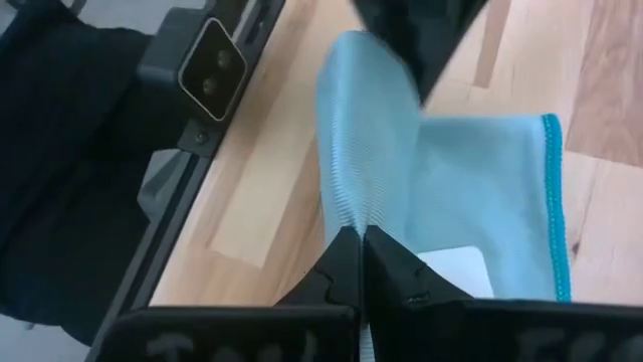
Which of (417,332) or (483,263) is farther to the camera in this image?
(483,263)

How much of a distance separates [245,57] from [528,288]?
20.8 cm

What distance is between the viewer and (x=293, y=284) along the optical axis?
6.71 inches

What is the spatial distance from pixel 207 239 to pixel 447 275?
13.0cm

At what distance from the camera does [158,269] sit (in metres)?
0.185

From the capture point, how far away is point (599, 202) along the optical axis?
15.8cm

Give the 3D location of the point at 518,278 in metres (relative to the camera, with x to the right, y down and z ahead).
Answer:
(0.094, 0.045, 0.154)

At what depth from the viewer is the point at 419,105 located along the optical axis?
14.8 cm

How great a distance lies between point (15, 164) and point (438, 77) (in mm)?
535

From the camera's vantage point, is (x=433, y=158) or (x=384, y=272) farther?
(x=433, y=158)

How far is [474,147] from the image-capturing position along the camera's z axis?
175 mm

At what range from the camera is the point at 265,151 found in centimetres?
19.5

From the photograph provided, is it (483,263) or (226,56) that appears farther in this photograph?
(226,56)

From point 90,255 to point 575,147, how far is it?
0.515 metres

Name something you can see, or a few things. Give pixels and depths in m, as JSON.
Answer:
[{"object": "light blue towel", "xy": [350, 217], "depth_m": 0.106}, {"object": "teal hem", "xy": [553, 201], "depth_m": 0.161}]

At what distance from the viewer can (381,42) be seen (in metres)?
0.129

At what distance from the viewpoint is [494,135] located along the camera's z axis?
6.91 inches

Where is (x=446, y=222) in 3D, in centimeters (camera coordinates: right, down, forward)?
(6.4, 2.0, 16.7)
